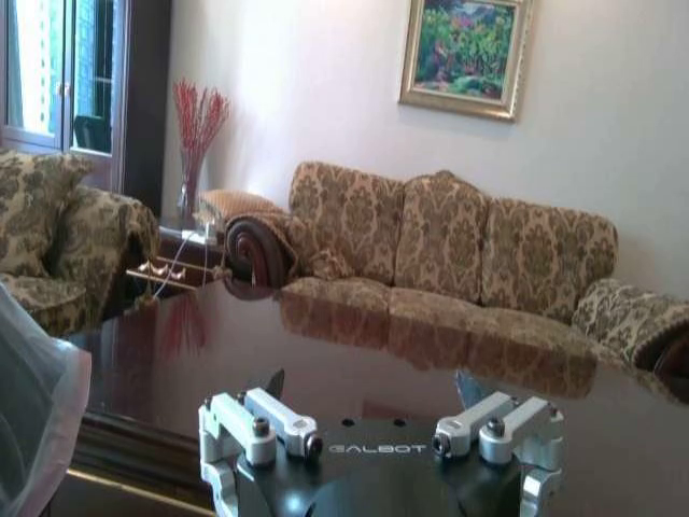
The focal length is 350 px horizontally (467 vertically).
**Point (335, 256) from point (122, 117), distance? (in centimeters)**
169.6 cm.

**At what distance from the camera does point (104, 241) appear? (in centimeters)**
127.6 cm.

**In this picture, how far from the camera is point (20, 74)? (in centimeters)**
253.0 cm.

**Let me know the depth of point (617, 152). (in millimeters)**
2320 mm.

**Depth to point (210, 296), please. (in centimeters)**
111.5 cm.

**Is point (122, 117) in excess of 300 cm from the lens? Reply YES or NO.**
NO.

